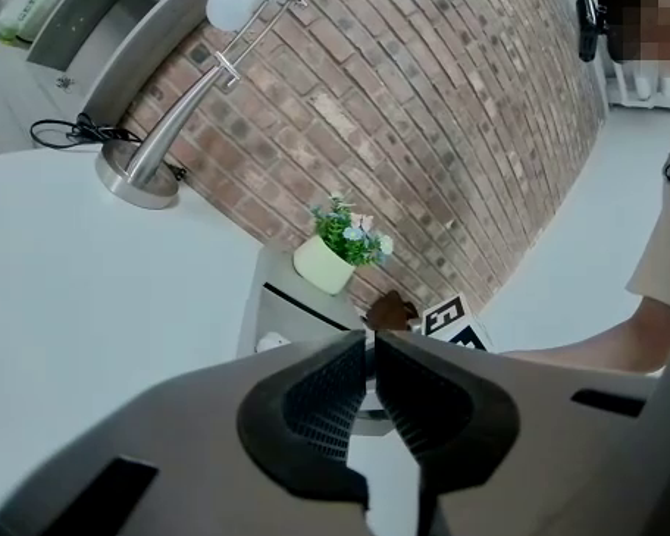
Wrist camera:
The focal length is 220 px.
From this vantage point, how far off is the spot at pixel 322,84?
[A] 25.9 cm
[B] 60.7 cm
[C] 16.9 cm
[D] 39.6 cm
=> D
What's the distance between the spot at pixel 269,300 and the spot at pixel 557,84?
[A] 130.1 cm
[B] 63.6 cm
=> A
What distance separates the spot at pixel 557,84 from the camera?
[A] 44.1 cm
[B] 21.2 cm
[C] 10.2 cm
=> A
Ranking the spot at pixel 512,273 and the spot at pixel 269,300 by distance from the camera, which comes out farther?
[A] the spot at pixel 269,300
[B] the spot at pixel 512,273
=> B
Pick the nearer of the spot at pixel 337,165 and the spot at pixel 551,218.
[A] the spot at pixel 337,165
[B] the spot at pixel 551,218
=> A
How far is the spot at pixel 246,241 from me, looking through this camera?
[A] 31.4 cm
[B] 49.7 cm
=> B
